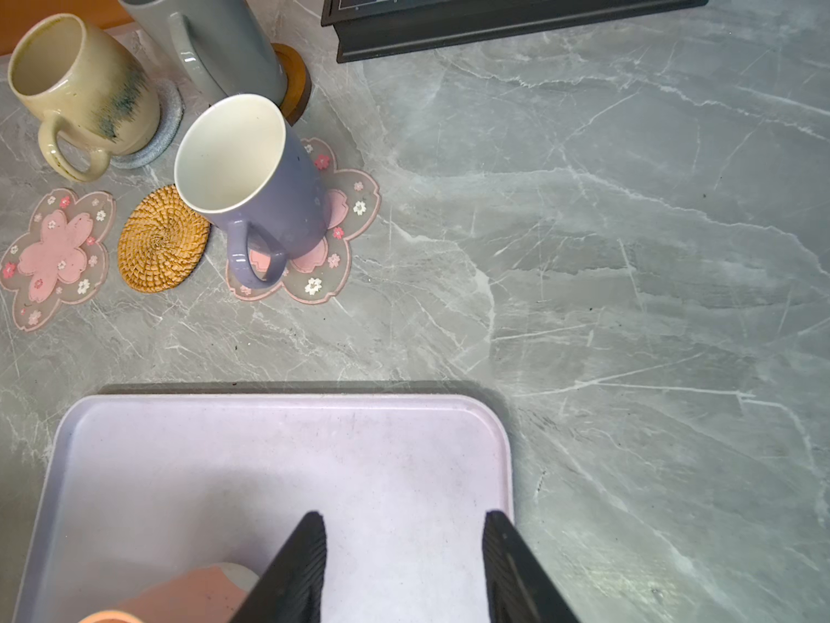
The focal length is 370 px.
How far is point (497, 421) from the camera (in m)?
0.24
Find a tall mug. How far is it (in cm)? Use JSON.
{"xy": [209, 33], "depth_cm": 28.2}
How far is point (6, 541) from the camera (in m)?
0.32
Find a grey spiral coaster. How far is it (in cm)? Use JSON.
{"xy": [139, 158], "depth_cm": 39.6}
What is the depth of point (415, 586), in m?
0.24
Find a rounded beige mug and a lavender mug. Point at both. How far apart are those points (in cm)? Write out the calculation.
Rounded beige mug: at (77, 78), depth ≈ 31.4 cm
Lavender mug: at (246, 172), depth ≈ 30.2 cm
Gap across the image ≈ 16.8 cm
Depth gap = 31.4 - 30.2 = 1.2 cm
Total distance = √(gap across the image² + depth gap²) = √(16.8² + 1.2²) = 16.8 cm
